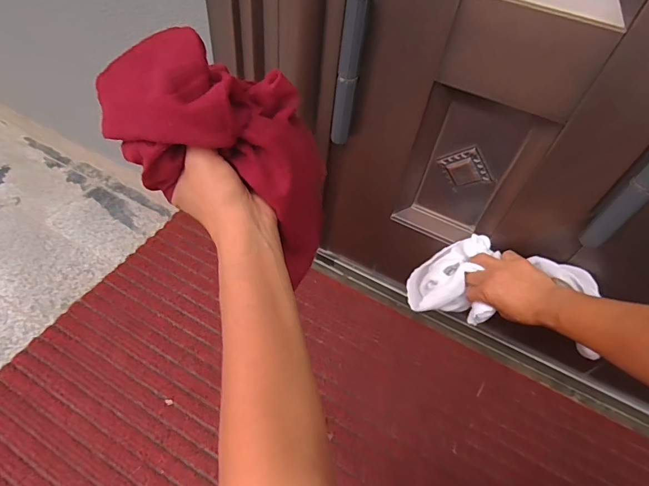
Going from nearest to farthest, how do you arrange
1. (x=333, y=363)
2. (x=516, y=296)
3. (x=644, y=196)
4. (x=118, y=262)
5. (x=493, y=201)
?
1. (x=644, y=196)
2. (x=516, y=296)
3. (x=493, y=201)
4. (x=333, y=363)
5. (x=118, y=262)

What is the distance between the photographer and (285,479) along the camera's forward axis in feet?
0.766

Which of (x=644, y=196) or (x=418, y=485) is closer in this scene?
(x=644, y=196)

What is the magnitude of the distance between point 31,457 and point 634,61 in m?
0.880

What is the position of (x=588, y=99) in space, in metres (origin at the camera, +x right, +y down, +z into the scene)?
(0.277, -0.151, 0.403)

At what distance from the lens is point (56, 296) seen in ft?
2.371

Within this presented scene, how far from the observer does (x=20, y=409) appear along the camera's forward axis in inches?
23.18

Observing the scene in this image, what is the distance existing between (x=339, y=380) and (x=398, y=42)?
52.4 cm

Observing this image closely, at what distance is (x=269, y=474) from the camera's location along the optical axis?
232 millimetres

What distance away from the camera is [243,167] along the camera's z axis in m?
0.300

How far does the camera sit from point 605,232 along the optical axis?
466 mm

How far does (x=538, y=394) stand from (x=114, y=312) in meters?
0.775

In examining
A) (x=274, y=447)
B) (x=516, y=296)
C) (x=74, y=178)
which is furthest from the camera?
(x=74, y=178)

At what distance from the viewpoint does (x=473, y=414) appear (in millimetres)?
652

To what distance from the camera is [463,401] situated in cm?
66.4

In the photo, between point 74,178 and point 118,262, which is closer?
point 118,262

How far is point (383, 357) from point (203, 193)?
51.6 cm

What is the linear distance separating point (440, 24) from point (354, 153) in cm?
22.2

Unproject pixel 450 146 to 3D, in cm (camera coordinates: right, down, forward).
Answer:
(17.9, -13.7, 54.6)

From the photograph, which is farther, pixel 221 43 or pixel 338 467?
pixel 338 467

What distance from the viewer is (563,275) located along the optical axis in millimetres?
510

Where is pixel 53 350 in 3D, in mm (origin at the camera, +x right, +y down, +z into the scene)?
(-460, 183, 653)

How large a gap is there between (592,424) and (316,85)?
0.715 m
